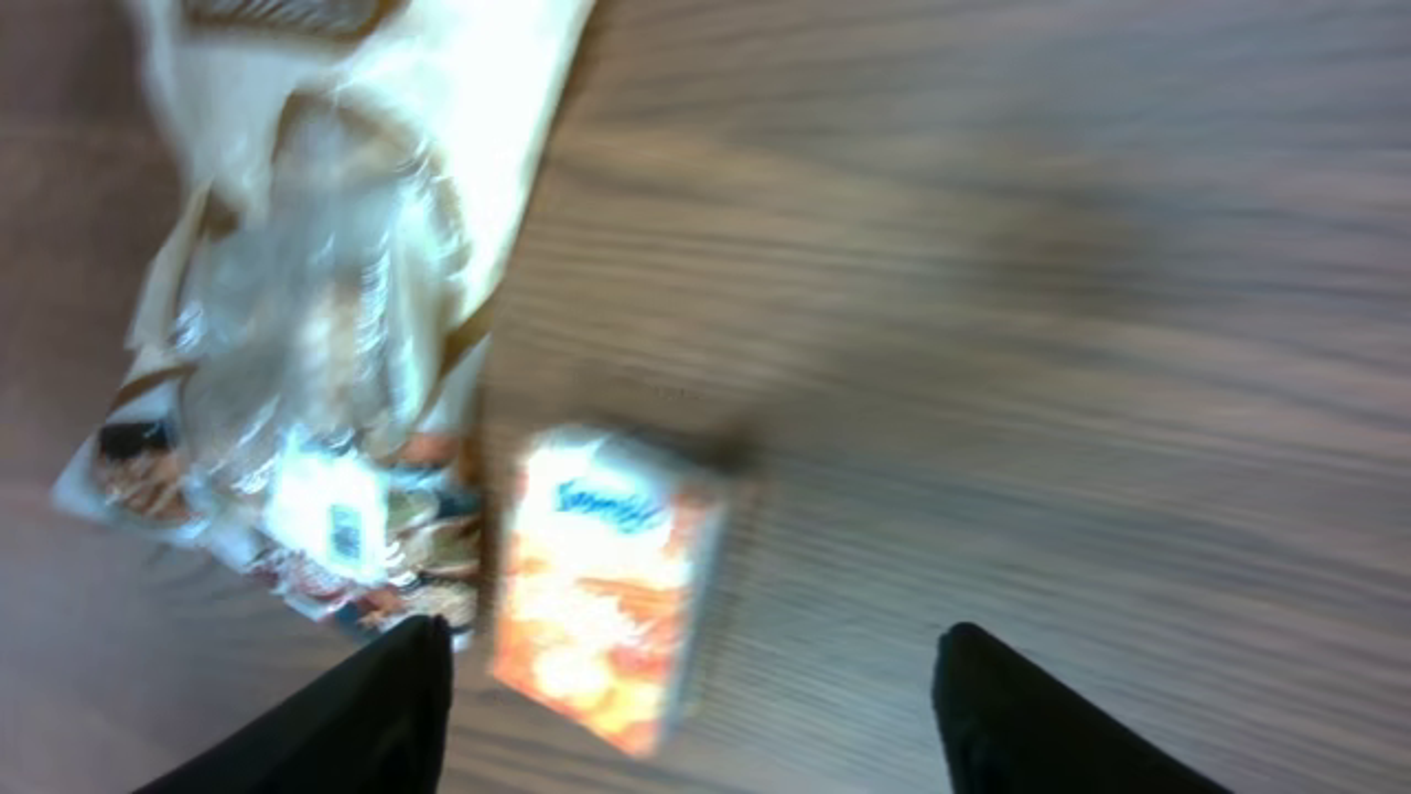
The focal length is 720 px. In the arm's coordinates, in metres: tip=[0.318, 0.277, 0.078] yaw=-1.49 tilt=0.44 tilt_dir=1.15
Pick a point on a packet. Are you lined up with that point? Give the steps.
Packet: at (614, 526)
Going straight down, the gripper lands at: (836, 466)
Error right in the image ≈ -0.047 m
Error up in the image ≈ -0.014 m
Image right, in the arm's axes = (cos(yaw), sin(yaw)) = (cos(-1.49), sin(-1.49)) = (0.081, -0.997)
Image up, in the arm's axes = (-sin(yaw), cos(yaw)) = (0.997, 0.081)
Move = error right × image right + error up × image up = -0.047 × (0.081, -0.997) + (-0.014) × (0.997, 0.081) = (-0.018, 0.046) m
Target = tip + move = (0.318, 0.277) + (-0.018, 0.046) = (0.300, 0.323) m
Length of the move = √((-0.018)² + 0.046²) = 0.049 m
Lined up (within 0.02 m)? 0.049 ≥ 0.02, so no
